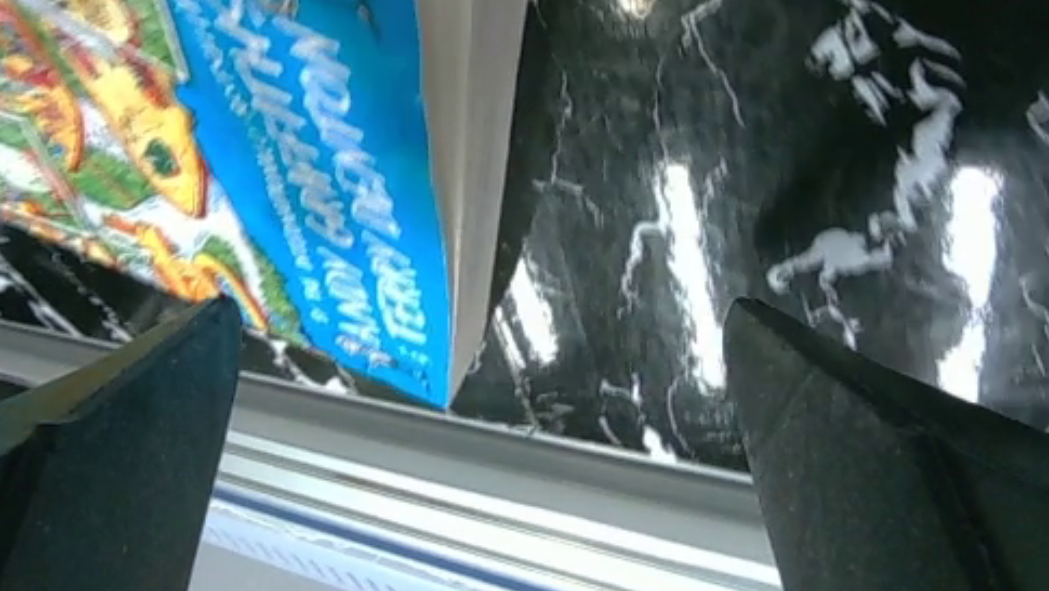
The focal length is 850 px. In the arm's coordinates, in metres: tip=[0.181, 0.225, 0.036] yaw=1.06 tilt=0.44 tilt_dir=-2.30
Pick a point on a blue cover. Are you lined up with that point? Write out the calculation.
Blue cover: pixel (167, 85)
Spot straight below the gripper: (540, 212)
Error right in the image ~ -0.057 m
Error up in the image ~ 0.034 m
Image right, in the arm's axes = (cos(yaw), sin(yaw)) = (cos(1.06), sin(1.06)) = (0.489, 0.872)
Image up, in the arm's axes = (-sin(yaw), cos(yaw)) = (-0.872, 0.489)
Move = error right * image right + error up * image up = -0.057 * (0.489, 0.872) + 0.034 * (-0.872, 0.489) = (-0.058, -0.033) m
Target = tip + move = (0.181, 0.225) + (-0.058, -0.033) = (0.123, 0.192) m
Distance to move = sqrt((-0.058)**2 + (-0.033)**2) = 0.067 m
Lined up (within 0.02 m)? 0.067 >= 0.02, so no
